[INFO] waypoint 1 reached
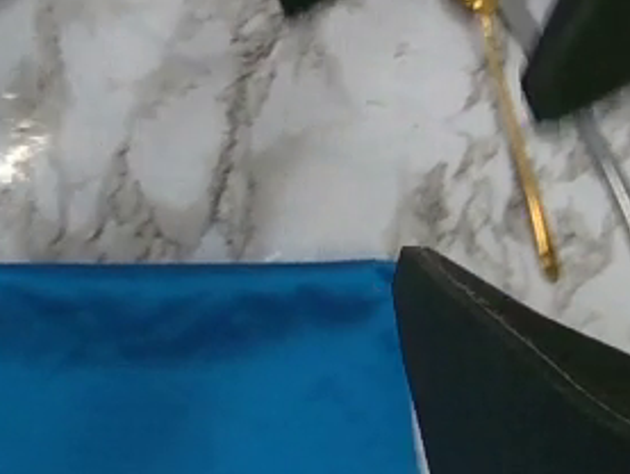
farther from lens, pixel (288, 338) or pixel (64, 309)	pixel (288, 338)
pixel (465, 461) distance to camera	12.0cm
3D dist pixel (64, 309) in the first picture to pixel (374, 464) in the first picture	15.7cm
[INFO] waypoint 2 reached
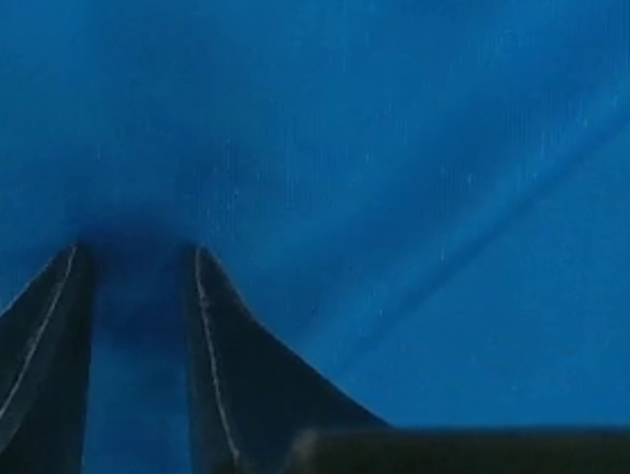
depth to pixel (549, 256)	16.5cm
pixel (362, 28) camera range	13.9cm
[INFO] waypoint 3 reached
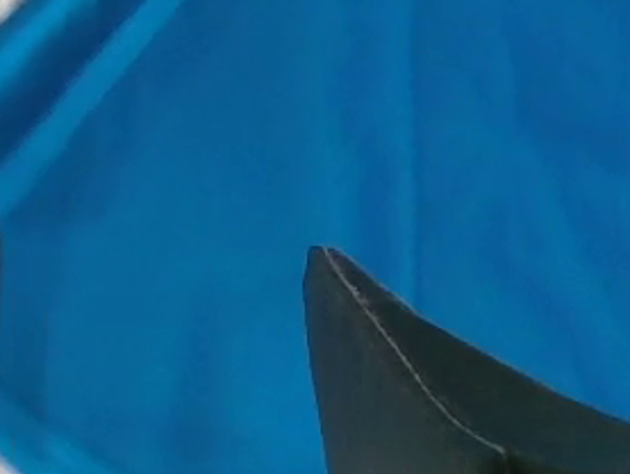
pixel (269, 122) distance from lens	25.2cm
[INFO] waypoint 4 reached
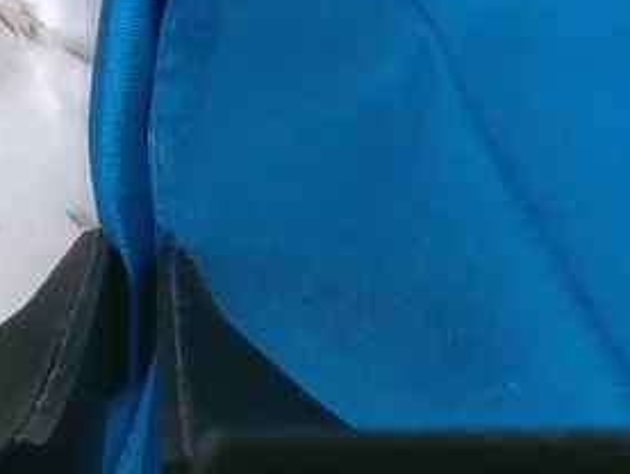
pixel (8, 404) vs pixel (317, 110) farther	pixel (317, 110)
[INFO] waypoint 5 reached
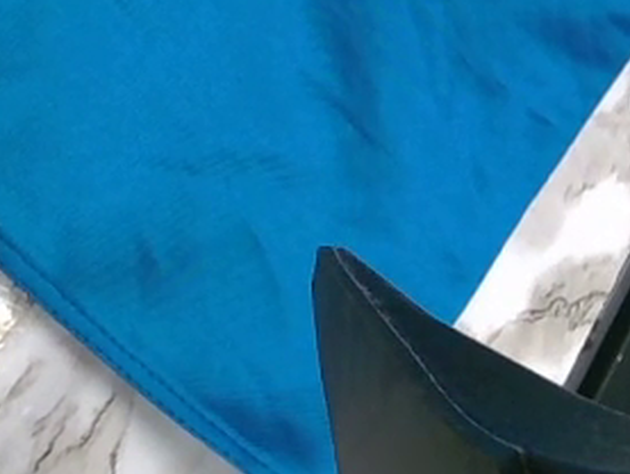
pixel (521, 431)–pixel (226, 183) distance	18.7cm
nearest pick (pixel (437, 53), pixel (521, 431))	pixel (521, 431)
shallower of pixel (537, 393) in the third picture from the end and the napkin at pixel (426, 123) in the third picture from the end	pixel (537, 393) in the third picture from the end
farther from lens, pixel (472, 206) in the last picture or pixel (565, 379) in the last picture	pixel (565, 379) in the last picture
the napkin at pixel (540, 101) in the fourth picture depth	15.9cm
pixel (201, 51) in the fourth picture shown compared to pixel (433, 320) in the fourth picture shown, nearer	pixel (201, 51) in the fourth picture shown
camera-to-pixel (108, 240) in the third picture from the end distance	23.9cm
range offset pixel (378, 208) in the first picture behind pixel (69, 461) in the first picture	12.1cm
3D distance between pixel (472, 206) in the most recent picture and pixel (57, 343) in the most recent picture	14.5cm
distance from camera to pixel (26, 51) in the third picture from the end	22.1cm
